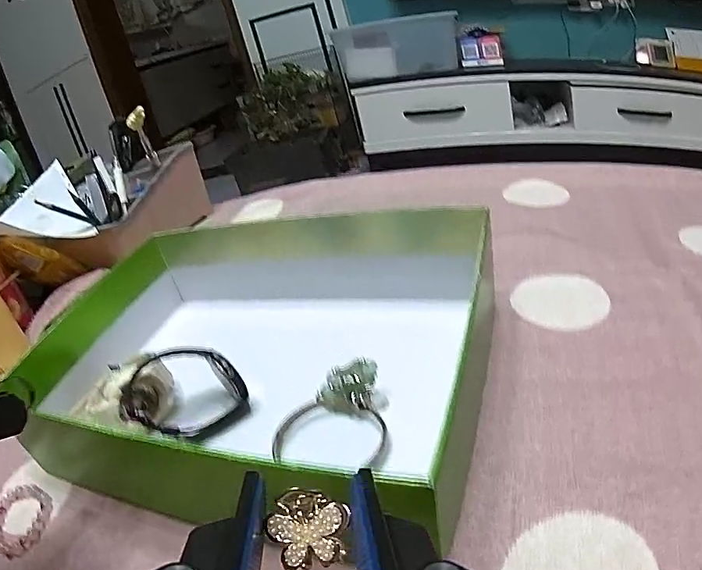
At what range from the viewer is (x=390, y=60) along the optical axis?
1691mm

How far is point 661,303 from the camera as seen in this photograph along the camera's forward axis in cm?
29.0

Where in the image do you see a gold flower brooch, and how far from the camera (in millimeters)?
(307, 529), 112 millimeters

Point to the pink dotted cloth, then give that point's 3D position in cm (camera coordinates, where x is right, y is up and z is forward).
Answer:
(670, 403), at (17.9, -5.7, 21.8)

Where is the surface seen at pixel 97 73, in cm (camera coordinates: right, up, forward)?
(-135.5, 124.6, 223.6)

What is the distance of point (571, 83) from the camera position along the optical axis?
1535 millimetres

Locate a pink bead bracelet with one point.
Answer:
(22, 520)

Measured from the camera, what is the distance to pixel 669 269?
0.320m

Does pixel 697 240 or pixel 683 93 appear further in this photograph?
pixel 683 93

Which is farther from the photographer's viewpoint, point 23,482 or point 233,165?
point 233,165

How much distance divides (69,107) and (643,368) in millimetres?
3032

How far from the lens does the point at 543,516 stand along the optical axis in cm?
18.4

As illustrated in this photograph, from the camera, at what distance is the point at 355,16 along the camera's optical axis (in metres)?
1.873

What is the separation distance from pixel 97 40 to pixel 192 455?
279.1 centimetres

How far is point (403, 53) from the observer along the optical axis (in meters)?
1.674

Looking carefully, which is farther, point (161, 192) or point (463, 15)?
point (463, 15)

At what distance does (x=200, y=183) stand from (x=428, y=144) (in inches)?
54.07

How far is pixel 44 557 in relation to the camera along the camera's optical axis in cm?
20.2

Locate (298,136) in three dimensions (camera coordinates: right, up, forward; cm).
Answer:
(-20.0, 60.4, 186.9)

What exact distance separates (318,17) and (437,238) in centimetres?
196.6
